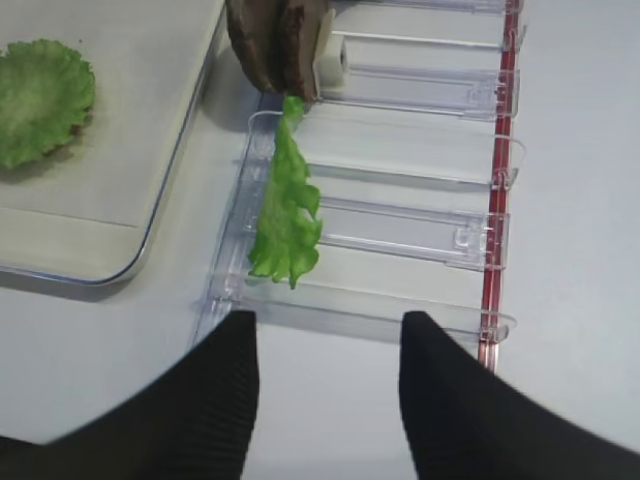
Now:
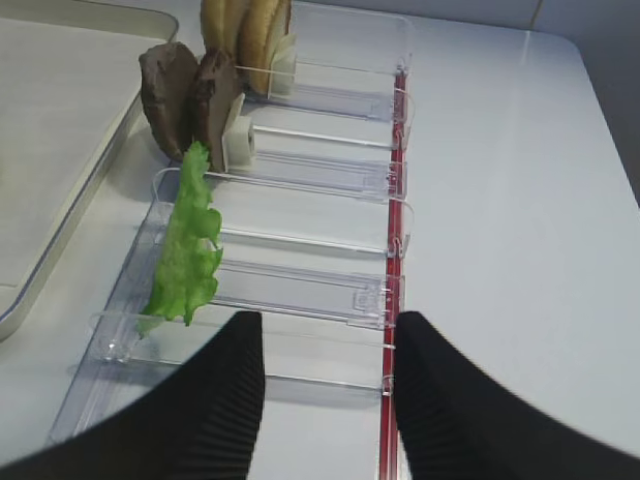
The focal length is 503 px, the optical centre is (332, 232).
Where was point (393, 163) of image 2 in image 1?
[503, 73]
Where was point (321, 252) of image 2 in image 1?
[419, 186]
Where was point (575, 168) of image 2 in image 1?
out of view
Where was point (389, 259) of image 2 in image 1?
[493, 191]
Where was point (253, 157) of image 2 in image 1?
[346, 74]
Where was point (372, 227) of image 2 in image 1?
[476, 153]
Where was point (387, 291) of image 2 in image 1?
[489, 230]
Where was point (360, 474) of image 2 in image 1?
hidden
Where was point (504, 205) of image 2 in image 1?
[634, 120]
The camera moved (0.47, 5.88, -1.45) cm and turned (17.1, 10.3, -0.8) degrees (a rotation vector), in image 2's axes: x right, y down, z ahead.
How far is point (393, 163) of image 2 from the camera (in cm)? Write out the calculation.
Match in image 1: (503, 73)
Lens distortion: small
Corrected for the turn = (503, 73) rotated by (-17.1, -10.3, 0.8) degrees = (402, 233)
Parallax in y = 233 - 163 = 70 px
Pixels from centre = 233 - 232 = 1 px
Depth = (focal length * move down - pixels from centre * move ahead) / parallax = (503 * 5.88 - 1 * (-1.45)) / 70 = (2957.64 - (-1.45)) / 70 = 2959.09 / 70 = 42.3 cm
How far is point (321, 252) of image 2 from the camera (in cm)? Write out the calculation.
Match in image 1: (419, 186)
Lens distortion: small
Corrected for the turn = (419, 186) rotated by (-17.1, -10.3, 0.8) degrees = (327, 338)
Parallax in y = 338 - 252 = 86 px
Pixels from centre = 338 - 232 = 106 px
Depth = (focal length * move down - pixels from centre * move ahead) / parallax = (503 * 5.88 - 106 * (-1.45)) / 86 = (2957.64 - (-153.7)) / 86 = 3111.34 / 86 = 36.2 cm
